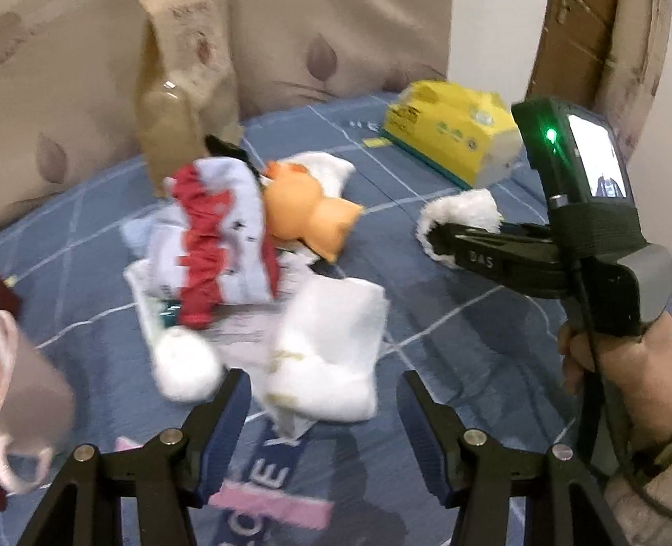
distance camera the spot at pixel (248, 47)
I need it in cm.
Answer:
35 centimetres.
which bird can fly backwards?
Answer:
The hummingbird
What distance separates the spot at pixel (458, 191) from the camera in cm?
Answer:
33 centimetres.
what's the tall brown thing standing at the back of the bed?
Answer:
It looks like a brown paper bag.
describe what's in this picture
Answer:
A pile of cloth items and an orange toy sit on a blue patterned cover between two black gripper jaws, with a hand holding another black gripper device on the right.
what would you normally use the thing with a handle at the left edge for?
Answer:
It looks like a mug, which is normally used for drinking.
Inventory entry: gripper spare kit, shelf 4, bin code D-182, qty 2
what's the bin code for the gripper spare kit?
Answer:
The bin code is D-182.
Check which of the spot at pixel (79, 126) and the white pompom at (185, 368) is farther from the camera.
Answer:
The spot at pixel (79, 126).
